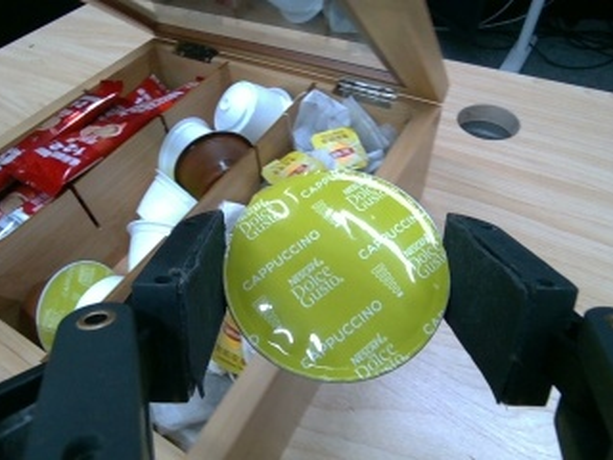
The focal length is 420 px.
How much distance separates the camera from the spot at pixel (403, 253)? 8.9 cm
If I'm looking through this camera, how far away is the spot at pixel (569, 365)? 6.8 cm
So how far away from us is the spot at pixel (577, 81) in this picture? 151.3 cm
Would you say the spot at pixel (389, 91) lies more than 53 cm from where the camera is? no
